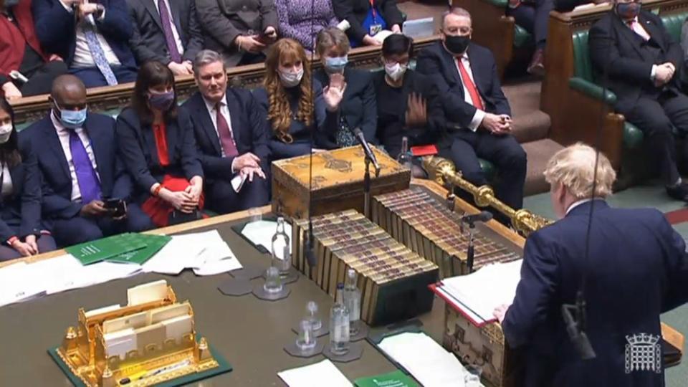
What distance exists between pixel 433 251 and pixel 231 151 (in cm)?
175

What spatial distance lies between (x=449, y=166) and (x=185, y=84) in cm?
158

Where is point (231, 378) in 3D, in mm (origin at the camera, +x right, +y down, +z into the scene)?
(-337, 551, 3363)

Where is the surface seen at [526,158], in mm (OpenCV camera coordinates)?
(974, -186, 6016)

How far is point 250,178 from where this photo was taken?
5.22 m

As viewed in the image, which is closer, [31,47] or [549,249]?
[549,249]

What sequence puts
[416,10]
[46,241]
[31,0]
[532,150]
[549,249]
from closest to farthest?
[549,249] → [46,241] → [31,0] → [532,150] → [416,10]

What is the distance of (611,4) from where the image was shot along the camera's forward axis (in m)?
6.80

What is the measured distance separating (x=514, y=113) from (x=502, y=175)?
117cm

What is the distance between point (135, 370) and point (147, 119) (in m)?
1.93

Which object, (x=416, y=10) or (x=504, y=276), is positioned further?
(x=416, y=10)

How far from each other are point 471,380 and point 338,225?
0.92m

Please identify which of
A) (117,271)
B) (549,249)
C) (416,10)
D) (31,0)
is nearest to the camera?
(549,249)

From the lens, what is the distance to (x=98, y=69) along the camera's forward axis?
5867 millimetres

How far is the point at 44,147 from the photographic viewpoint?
4.91 m

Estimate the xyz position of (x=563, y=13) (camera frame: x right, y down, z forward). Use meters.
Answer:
(1.33, -1.09, 6.82)

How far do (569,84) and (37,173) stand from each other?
3369 millimetres

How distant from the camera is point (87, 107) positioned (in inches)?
204

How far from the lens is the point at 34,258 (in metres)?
4.11

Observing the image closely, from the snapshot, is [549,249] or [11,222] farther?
[11,222]

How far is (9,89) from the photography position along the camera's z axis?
17.9 ft

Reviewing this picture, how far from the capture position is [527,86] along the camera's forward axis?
7.56 metres

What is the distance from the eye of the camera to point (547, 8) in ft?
24.0
